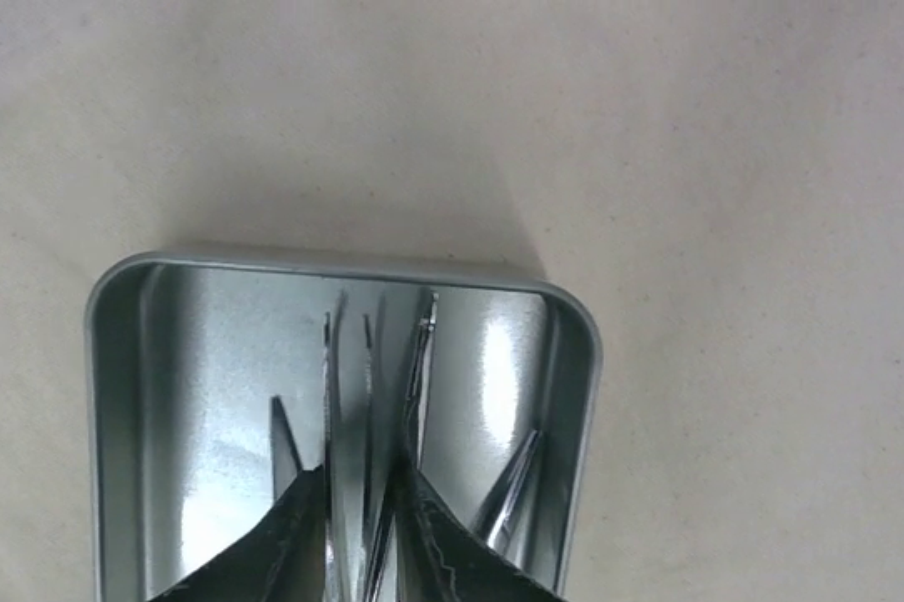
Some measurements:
Q: How far must the end effector move forward until its tips are level with the beige cloth at <774, 170>? [centimeters] Reply in plain English.
A: 3.9 cm forward.
Q: left or right for the beige cloth at <774, 170>
Reply in plain English.
A: Right!
